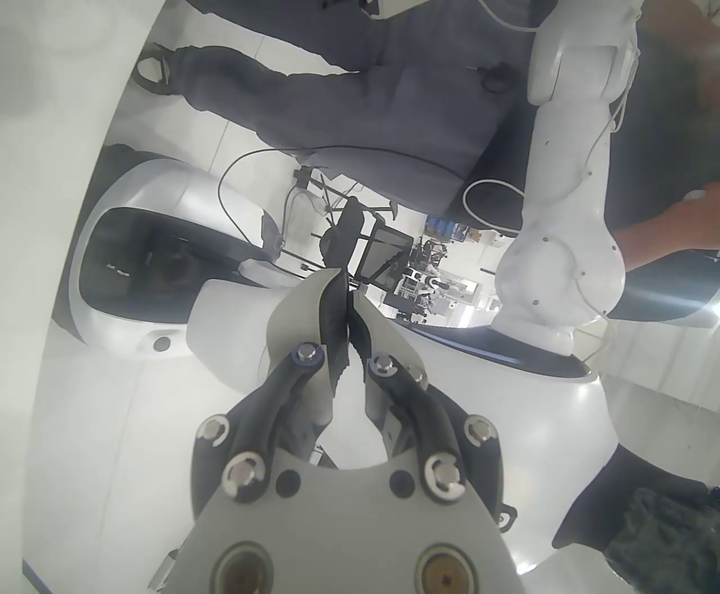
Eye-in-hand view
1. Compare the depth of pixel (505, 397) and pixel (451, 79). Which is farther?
I think pixel (451, 79).
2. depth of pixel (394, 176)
536 millimeters, roughly.
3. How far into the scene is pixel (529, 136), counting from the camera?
It's about 382 millimeters away.
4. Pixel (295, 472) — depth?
63 millimeters from the camera.
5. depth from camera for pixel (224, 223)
Estimated at 817 millimeters.
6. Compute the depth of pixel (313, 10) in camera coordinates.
Maybe 457 millimeters.
